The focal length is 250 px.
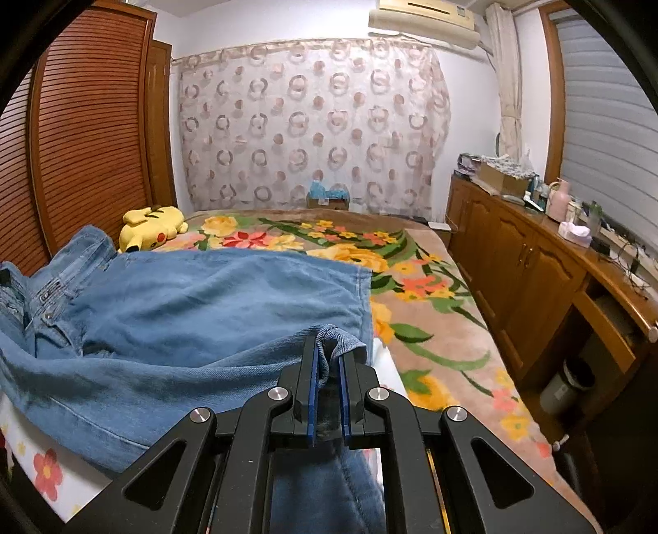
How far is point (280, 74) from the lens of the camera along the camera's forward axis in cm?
138.0

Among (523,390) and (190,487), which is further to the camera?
(523,390)

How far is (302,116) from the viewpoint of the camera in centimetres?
155.6

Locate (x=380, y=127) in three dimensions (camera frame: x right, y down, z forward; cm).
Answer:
(40.0, -111.6, 155.7)

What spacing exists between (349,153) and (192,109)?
1.285 meters

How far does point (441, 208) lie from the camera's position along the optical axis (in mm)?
1808

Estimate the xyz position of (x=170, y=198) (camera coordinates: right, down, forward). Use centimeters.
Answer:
(-123.9, -72.5, 178.2)

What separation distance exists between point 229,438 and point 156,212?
4.030 feet

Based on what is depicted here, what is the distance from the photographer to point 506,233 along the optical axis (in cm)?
108.6

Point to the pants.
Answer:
(197,295)

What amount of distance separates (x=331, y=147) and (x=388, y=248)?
1.085m

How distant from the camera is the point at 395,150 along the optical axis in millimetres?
1631

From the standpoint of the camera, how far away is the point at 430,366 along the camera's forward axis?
0.510m

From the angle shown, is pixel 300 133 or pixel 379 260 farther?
pixel 300 133

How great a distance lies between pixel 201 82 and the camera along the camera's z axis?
4.544 feet

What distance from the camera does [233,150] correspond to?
1.698 meters

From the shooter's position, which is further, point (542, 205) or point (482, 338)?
point (542, 205)

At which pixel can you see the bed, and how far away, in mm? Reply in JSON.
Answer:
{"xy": [444, 328], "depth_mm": 613}

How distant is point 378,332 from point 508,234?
1.008 meters
